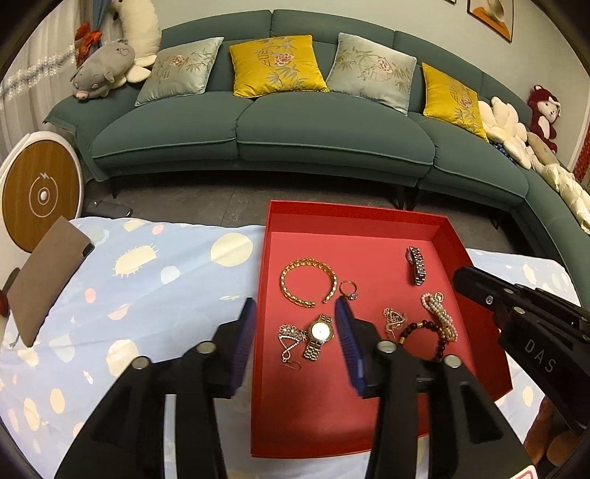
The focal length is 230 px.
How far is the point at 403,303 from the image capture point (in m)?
0.232

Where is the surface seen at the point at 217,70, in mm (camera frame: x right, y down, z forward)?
(-400, -893, 847)

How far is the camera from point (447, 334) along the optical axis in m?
0.199

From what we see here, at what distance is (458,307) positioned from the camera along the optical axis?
0.227m

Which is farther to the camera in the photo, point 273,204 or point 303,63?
point 303,63

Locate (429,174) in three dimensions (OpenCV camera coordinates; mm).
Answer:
(514, -283, 740)

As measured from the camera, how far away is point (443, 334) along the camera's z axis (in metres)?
0.200

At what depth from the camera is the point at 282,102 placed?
0.727 meters

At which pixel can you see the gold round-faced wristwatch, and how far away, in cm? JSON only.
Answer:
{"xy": [319, 335], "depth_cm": 19.1}

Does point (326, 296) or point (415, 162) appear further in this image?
point (415, 162)

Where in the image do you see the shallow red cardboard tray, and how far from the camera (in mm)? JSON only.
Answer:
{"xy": [476, 313], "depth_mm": 194}

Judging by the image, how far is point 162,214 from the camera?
860 mm

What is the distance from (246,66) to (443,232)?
1.037 metres

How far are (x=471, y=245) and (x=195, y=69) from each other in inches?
61.68

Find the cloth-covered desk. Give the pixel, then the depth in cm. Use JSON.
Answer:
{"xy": [148, 295], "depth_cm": 21.0}

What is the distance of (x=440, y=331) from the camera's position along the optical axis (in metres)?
0.204

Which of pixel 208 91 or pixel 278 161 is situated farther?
pixel 208 91

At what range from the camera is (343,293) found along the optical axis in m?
0.234

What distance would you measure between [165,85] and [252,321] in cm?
121.3

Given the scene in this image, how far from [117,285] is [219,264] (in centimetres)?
13.8
